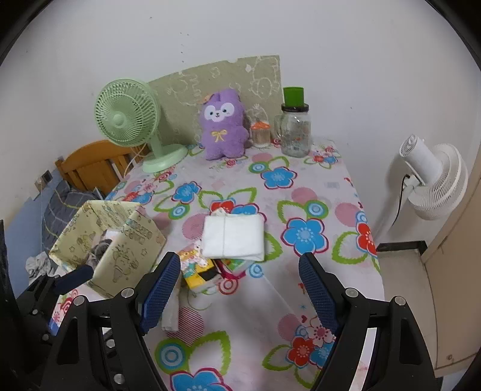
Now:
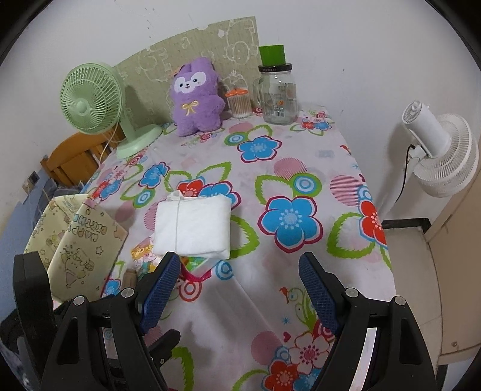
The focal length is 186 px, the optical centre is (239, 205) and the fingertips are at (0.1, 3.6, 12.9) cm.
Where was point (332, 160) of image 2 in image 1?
[337, 190]
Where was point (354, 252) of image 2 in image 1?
[351, 260]
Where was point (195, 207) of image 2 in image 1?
[238, 222]
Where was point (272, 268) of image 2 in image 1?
[292, 270]
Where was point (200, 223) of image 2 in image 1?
[243, 234]
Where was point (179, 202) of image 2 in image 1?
[224, 218]
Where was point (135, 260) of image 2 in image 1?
[180, 262]
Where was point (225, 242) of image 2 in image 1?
[262, 250]
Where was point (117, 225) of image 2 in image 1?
[159, 232]
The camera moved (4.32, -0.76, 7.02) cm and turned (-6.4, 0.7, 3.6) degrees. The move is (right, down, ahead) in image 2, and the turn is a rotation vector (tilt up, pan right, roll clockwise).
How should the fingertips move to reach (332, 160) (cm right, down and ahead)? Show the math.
In image 1: (337, 190)
Lens distortion: too large to triangulate
Estimated depth ≈ 28.2 cm
Right of the camera ≈ 16.0 cm
Down from the camera ≈ -7.8 cm
Offset = (right, down, depth) − fingertips = (16.0, -7.8, 28.2) − (0.1, 3.6, 12.9) = (15.9, -11.4, 15.3) cm
Is that point where the fingertips would close? no
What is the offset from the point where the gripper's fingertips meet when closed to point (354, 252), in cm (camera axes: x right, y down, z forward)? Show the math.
In image 1: (351, 260)
Lens distortion: too large to triangulate
Estimated depth ≈ 17.7 cm
Right of the camera ≈ 13.1 cm
Down from the camera ≈ 5.3 cm
Offset = (right, down, depth) − fingertips = (13.1, 5.3, 17.7) − (0.1, 3.6, 12.9) = (13.0, 1.7, 4.8) cm
Is that point where the fingertips would close? no
